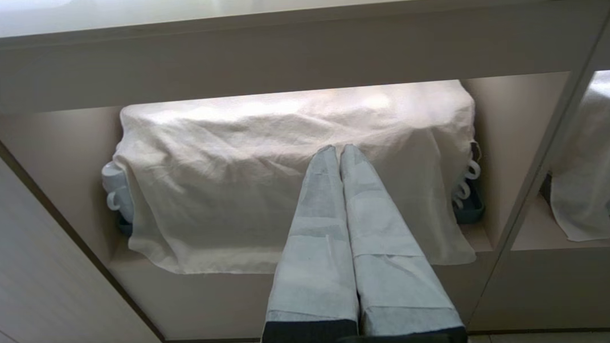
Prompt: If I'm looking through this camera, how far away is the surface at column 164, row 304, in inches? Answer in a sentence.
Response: The surface at column 164, row 304 is at a depth of 35.5 inches.

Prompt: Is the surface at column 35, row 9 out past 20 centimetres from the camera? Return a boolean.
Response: True

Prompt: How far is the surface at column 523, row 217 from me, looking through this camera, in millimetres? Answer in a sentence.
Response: The distance between the lens and the surface at column 523, row 217 is 664 millimetres.

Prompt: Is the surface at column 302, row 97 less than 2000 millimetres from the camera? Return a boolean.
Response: True

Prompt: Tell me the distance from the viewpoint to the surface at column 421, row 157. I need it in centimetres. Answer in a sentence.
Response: The z-distance from the camera to the surface at column 421, row 157 is 69.6 centimetres.

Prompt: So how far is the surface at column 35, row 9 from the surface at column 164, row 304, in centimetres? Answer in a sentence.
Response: Going straight from the surface at column 35, row 9 to the surface at column 164, row 304 covers 67.1 centimetres.

